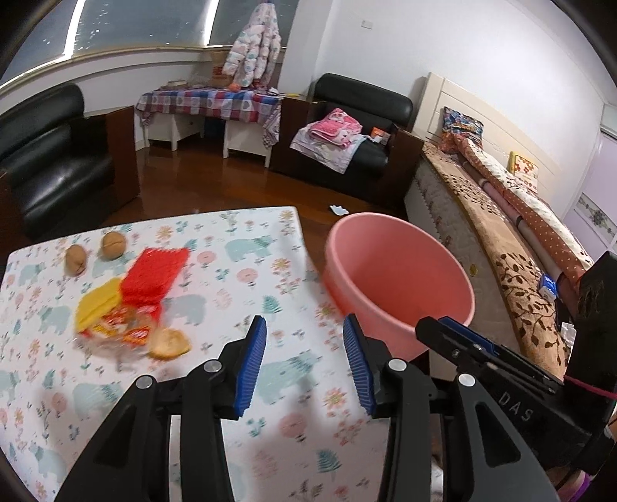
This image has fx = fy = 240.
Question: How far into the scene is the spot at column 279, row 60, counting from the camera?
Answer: Approximately 1.47 meters.

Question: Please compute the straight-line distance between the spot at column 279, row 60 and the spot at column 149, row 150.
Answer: Approximately 1.36 meters.

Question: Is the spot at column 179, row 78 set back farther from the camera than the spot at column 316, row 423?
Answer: Yes.

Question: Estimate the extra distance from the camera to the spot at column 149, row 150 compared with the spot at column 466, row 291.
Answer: Approximately 1.30 meters.

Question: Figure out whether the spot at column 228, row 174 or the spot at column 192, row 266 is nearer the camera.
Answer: The spot at column 192, row 266.

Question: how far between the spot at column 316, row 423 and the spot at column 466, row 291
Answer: Approximately 0.27 meters.

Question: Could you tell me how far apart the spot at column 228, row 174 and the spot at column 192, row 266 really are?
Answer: Approximately 1.39 meters.

